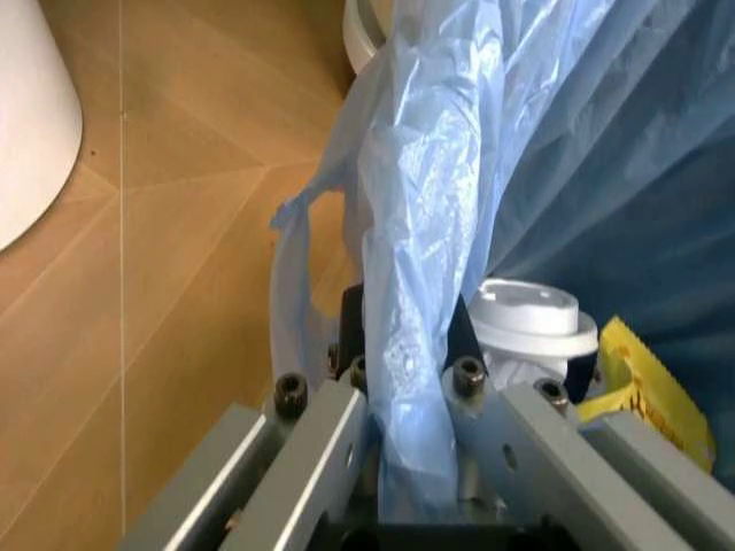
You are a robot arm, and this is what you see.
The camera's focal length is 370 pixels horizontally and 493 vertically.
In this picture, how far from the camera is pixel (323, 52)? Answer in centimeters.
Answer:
68.2
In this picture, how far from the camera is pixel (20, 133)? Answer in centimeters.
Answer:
41.5
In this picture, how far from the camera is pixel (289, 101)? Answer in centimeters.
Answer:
62.1
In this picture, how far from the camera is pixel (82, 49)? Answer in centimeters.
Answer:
58.8
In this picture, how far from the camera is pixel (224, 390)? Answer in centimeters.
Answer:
43.1
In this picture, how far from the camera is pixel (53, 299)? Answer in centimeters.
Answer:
43.7
